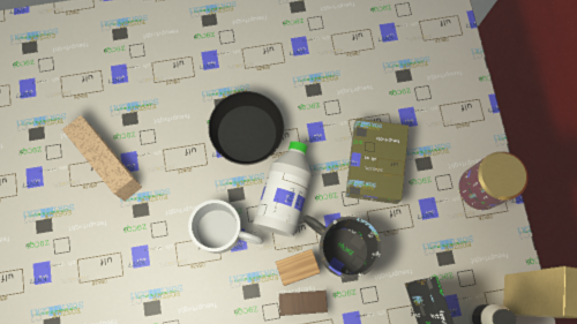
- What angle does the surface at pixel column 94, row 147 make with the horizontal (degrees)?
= 0
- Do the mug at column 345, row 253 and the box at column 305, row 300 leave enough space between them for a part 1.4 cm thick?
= yep
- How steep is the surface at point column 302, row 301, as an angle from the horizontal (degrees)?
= 0
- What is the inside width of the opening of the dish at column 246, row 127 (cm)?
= 12.2
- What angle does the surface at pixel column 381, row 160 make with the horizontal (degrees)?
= 0
